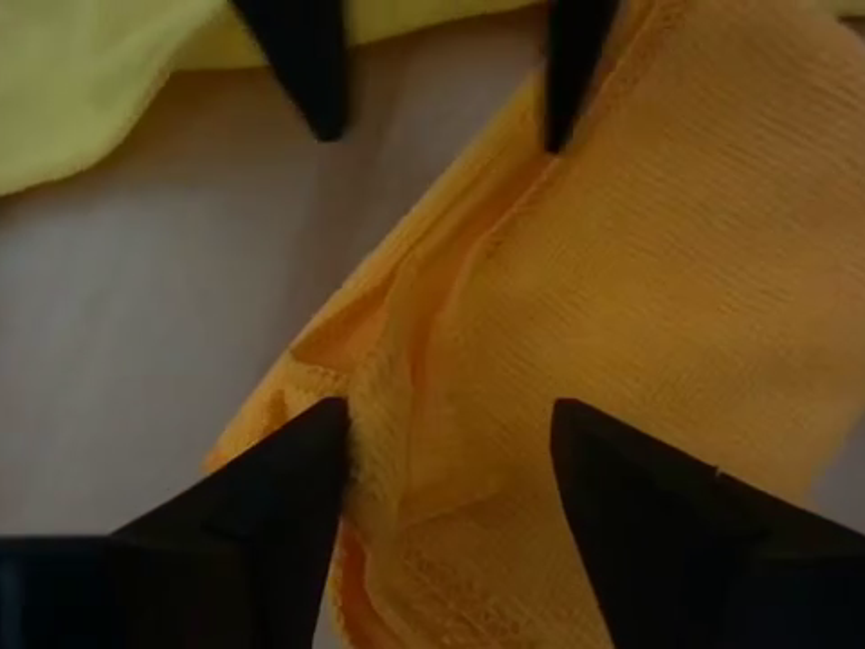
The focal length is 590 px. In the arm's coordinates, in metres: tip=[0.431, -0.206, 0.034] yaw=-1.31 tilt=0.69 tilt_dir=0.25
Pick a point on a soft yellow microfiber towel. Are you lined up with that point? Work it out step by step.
Soft yellow microfiber towel: pixel (682, 276)
Spot straight below the gripper: (454, 439)
Error right in the picture ≈ 0.047 m
Error up in the picture ≈ 0.032 m
Picture right, in the arm's axes = (cos(yaw), sin(yaw)) = (cos(-1.31), sin(-1.31)) = (0.258, -0.966)
Picture up, in the arm's axes = (-sin(yaw), cos(yaw)) = (0.966, 0.258)
Move = error right × picture right + error up × picture up = 0.047 × (0.258, -0.966) + 0.032 × (0.966, 0.258) = (0.043, -0.037) m
New position = tip + move = (0.431, -0.206) + (0.043, -0.037) = (0.474, -0.243) m
Length of the move = √(0.043² + (-0.037)²) = 0.057 m
Lined up (within 0.02 m)? 0.057 ≥ 0.02, so no
